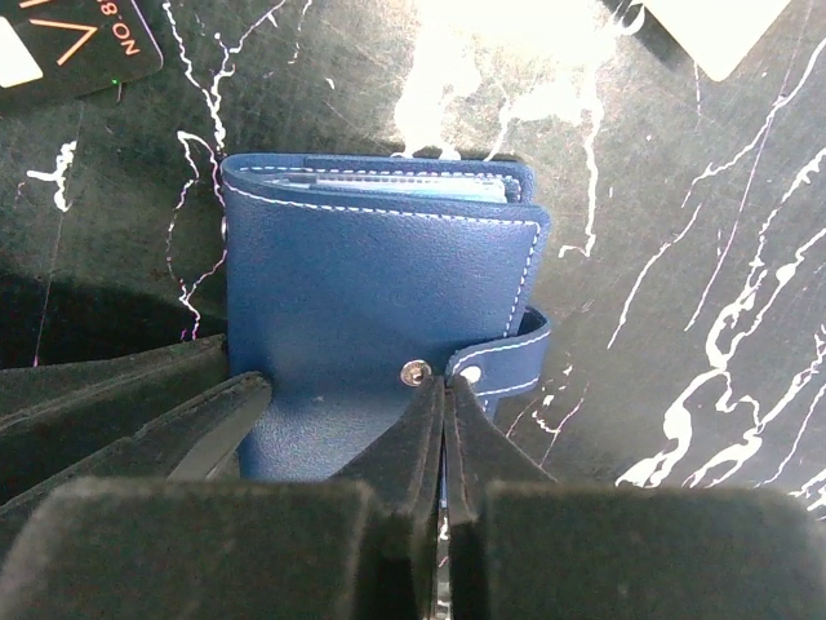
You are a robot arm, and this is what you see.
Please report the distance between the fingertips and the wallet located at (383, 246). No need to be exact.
About 4 centimetres
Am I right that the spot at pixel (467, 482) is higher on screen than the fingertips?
No
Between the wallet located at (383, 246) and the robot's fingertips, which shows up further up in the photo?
The wallet located at (383, 246)
